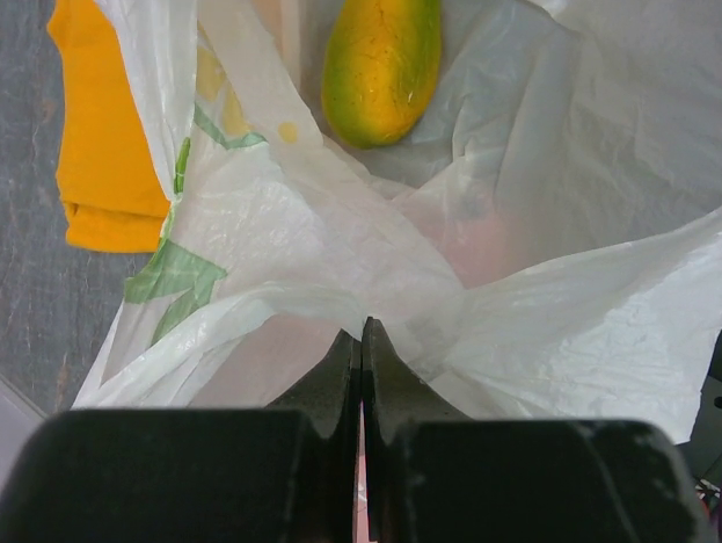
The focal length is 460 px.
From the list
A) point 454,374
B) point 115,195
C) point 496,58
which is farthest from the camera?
point 115,195

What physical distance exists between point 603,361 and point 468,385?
4.5cm

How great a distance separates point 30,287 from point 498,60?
1.457ft

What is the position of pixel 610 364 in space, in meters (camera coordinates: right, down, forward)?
(0.080, 0.030, 0.143)

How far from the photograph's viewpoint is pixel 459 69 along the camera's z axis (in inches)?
10.78

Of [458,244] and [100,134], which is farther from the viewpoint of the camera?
[100,134]

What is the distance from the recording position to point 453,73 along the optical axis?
27.5cm

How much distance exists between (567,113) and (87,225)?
36.7 cm

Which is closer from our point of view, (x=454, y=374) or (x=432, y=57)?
(x=454, y=374)

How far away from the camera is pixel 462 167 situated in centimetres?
27.4

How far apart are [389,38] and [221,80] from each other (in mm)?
94

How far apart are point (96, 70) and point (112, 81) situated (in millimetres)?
21

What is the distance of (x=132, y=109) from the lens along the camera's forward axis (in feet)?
1.15

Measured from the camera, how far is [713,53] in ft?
0.75

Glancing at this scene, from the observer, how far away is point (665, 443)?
0.03 metres

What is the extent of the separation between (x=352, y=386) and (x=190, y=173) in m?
0.13

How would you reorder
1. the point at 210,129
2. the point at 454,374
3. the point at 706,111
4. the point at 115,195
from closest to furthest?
the point at 454,374 < the point at 210,129 < the point at 706,111 < the point at 115,195

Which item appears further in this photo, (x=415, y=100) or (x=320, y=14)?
(x=320, y=14)

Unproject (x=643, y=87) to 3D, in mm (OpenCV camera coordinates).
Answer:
(153, -99, 240)

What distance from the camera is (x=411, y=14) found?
239mm

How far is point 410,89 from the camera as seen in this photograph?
244 mm

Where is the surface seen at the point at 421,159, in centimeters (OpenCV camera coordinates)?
(3.8, -7.0, 28.6)

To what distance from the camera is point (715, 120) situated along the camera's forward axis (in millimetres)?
228
